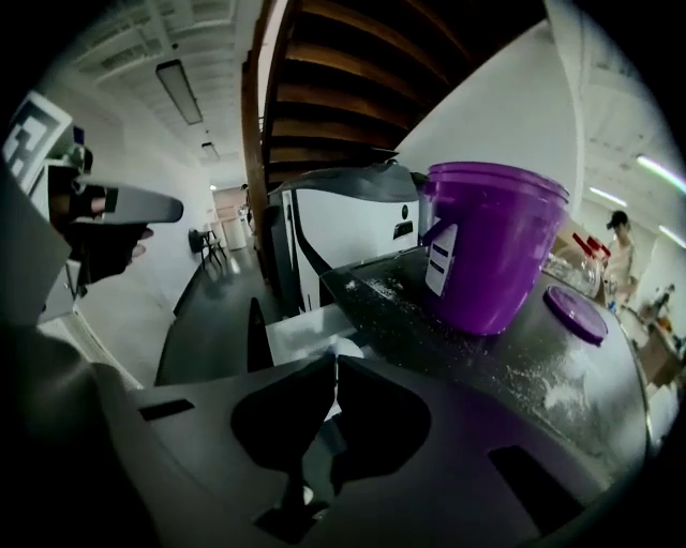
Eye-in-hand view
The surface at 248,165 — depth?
The depth is 106.0 cm.

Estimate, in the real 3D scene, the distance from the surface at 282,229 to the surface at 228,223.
It comes to 337.7 cm.

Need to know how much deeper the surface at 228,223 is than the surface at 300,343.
The surface at 228,223 is 284.7 cm farther back.

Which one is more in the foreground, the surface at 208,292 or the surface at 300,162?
The nearer one is the surface at 300,162.

